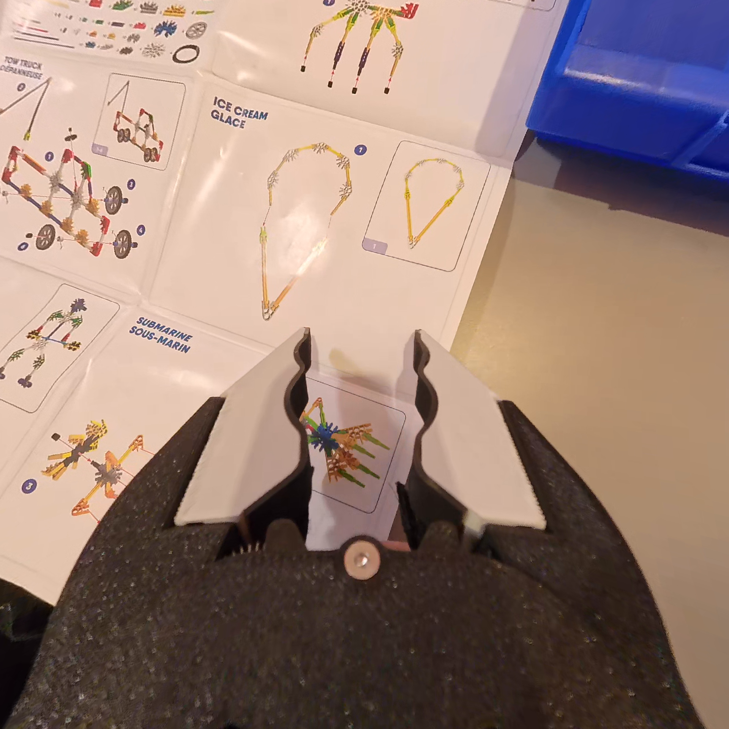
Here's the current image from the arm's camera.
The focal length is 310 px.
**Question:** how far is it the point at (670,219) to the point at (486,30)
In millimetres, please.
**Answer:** 142 mm.

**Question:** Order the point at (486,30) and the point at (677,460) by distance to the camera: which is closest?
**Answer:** The point at (677,460).

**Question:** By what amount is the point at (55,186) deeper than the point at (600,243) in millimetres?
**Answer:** 46 mm.

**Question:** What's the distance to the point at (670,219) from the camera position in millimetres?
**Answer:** 153 mm.

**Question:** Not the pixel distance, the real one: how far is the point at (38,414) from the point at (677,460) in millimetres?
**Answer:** 333 mm.

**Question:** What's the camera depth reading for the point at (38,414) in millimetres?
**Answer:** 170 mm.

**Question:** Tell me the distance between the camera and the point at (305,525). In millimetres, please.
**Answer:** 152 mm.

